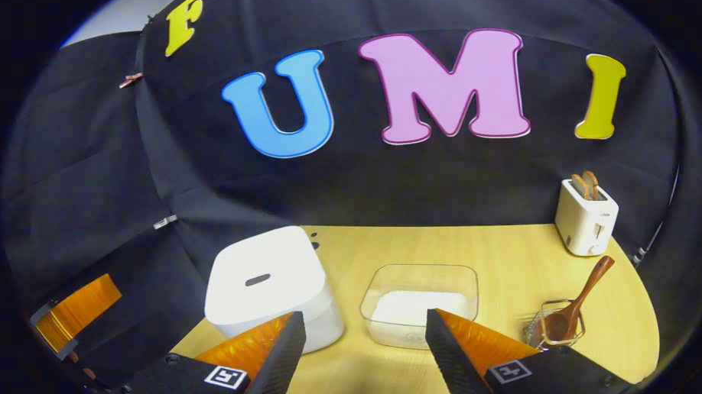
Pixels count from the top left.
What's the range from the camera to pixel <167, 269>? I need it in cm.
73.5 centimetres.

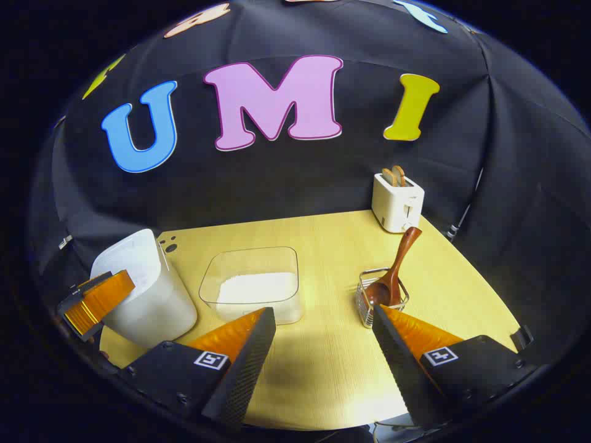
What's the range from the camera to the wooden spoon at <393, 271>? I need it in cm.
32.3 centimetres.

